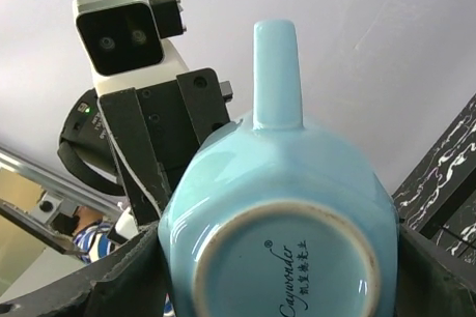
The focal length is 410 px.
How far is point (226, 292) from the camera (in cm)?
9.9
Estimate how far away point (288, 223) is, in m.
0.095
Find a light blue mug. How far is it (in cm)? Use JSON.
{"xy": [278, 225], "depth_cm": 9.5}
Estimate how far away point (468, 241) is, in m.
0.532
